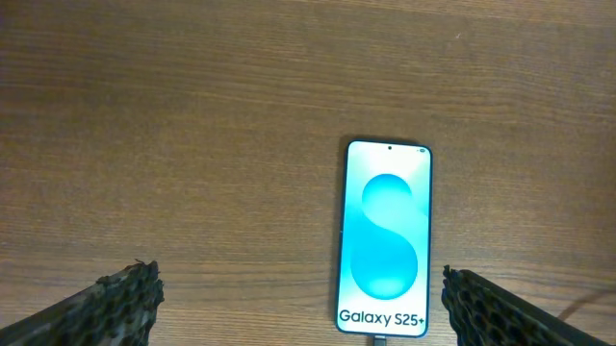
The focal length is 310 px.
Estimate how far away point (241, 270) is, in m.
0.258
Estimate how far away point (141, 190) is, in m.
0.263
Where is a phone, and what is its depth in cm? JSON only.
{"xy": [383, 270], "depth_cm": 25.6}
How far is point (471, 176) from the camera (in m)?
0.282
